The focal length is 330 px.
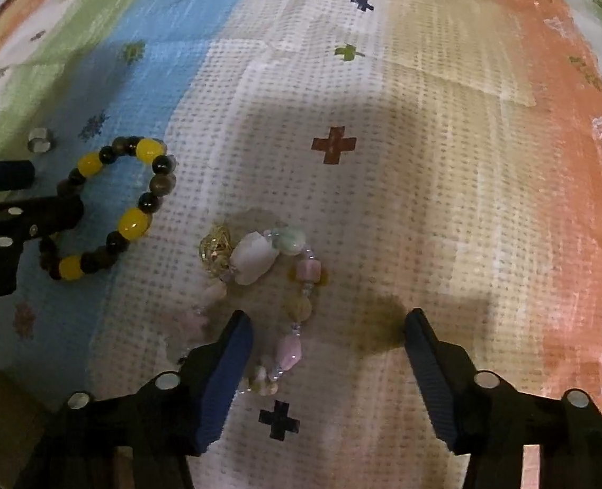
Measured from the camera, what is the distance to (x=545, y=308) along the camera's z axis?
0.379 feet

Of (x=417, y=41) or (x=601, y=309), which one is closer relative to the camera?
(x=601, y=309)

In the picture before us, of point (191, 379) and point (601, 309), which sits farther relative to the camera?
point (601, 309)

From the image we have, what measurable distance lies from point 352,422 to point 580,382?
117 mm

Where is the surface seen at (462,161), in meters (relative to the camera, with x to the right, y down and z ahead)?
(0.074, -0.039, 0.134)

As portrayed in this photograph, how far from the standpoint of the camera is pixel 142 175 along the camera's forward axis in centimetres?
14.1

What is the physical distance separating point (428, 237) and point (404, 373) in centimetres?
5.5

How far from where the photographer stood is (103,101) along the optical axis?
0.159 metres

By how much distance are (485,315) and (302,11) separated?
0.196 m

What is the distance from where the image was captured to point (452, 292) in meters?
0.119

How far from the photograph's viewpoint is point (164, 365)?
116 mm

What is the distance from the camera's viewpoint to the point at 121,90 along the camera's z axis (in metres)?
0.160

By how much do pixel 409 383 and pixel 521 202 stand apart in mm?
99

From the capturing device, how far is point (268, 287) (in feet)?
0.399

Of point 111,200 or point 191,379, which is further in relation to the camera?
point 111,200

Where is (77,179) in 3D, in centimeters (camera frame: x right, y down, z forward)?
(-12.1, -3.4, 14.3)

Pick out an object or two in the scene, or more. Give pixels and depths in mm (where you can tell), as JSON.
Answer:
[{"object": "gold wire bead", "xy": [217, 251]}, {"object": "striped patterned cloth", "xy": [466, 106], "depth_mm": 142}]

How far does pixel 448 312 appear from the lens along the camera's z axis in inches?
4.60
